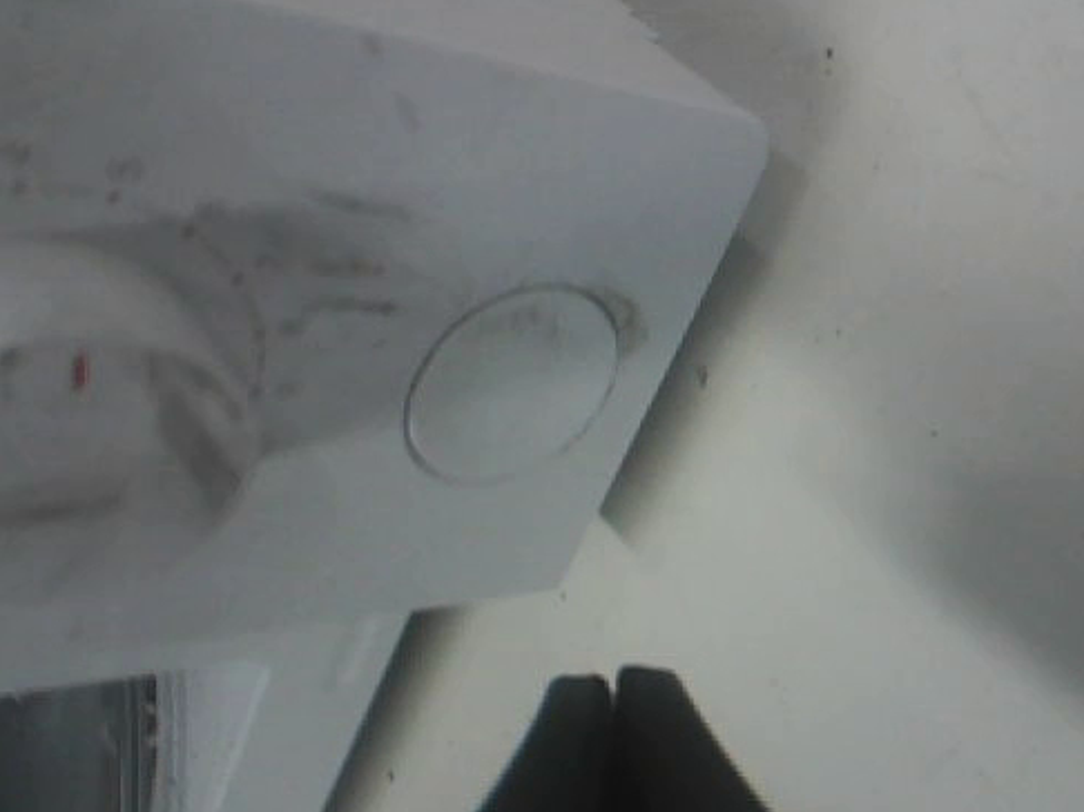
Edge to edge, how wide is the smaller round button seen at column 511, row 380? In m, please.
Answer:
around 0.034 m
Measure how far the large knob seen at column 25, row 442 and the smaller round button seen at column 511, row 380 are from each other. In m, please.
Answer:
around 0.067 m
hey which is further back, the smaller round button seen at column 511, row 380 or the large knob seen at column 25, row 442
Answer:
the smaller round button
